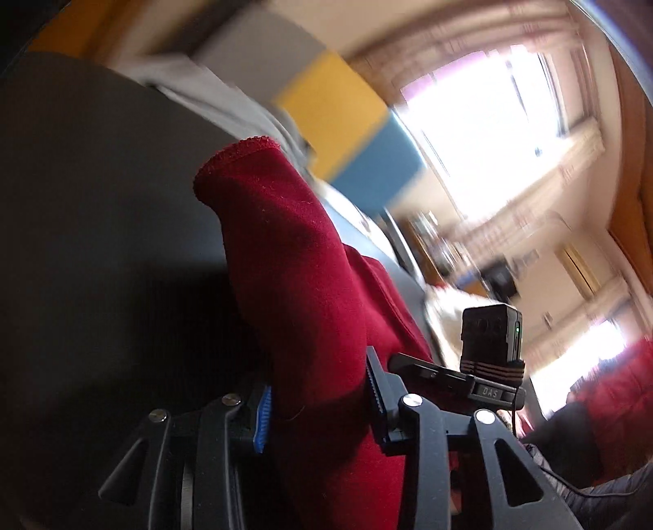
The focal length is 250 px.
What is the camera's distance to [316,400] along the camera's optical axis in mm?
94

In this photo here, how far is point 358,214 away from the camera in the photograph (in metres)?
0.99

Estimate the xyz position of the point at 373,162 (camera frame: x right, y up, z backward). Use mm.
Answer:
(236, 560, -1043)

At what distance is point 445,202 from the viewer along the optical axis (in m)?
1.64

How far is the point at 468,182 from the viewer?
155.9 cm

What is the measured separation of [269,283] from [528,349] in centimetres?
333.3

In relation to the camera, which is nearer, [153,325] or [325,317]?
[325,317]

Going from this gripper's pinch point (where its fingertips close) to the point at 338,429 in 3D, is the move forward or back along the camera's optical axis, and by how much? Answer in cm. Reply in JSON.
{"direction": "back", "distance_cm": 3.8}

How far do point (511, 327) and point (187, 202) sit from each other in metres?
0.38

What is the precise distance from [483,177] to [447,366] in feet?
5.66

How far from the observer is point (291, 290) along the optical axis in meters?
0.11

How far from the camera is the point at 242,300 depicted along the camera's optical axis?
0.12 metres

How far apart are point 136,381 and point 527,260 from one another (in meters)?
2.38

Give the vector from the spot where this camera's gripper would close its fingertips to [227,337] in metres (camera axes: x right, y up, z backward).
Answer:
(-0.072, -0.006, -0.051)

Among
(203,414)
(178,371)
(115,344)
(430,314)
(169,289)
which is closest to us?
(203,414)

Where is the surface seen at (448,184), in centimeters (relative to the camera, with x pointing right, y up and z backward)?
(90.5, 71.3, -153.5)

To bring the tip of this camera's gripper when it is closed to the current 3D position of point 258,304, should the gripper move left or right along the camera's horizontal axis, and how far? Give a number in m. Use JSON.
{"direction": "left", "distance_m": 0.029}

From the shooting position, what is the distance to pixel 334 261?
4.65 inches

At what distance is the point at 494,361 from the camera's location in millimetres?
232

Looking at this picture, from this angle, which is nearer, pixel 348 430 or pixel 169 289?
pixel 348 430

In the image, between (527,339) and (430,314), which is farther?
(527,339)

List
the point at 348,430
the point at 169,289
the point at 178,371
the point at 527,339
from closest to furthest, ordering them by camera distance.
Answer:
the point at 348,430
the point at 178,371
the point at 169,289
the point at 527,339

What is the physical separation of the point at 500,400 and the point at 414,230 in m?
1.56

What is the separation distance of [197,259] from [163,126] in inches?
9.61

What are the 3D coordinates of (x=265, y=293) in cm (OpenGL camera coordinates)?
(-2.5, -0.4, -11.0)

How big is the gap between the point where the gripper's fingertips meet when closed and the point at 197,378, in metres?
0.09

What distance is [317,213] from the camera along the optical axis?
12.8 centimetres
